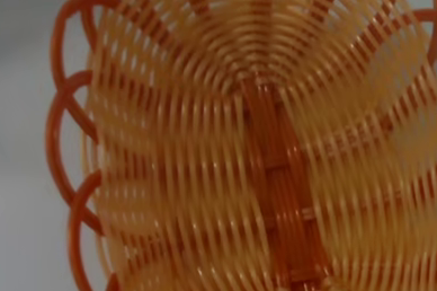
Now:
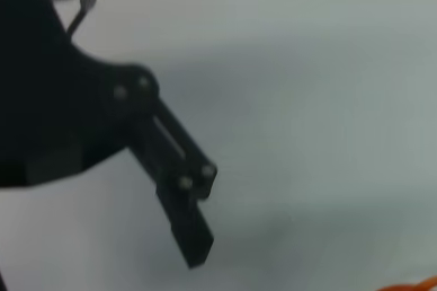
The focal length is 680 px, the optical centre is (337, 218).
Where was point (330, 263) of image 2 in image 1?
out of view
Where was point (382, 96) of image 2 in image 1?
out of view
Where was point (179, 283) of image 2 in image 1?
out of view
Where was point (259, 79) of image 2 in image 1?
out of view
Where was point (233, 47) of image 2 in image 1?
out of view
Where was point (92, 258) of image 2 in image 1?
out of view
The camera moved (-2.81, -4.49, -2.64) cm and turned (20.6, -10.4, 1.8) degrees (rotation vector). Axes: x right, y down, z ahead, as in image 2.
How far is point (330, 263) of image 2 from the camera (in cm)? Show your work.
Match in image 1: out of view, so can't triangulate
Depth by eye ≈ 33.1 cm
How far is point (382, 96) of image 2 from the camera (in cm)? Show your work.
Match in image 1: out of view, so can't triangulate
Depth by eye ≈ 40.4 cm
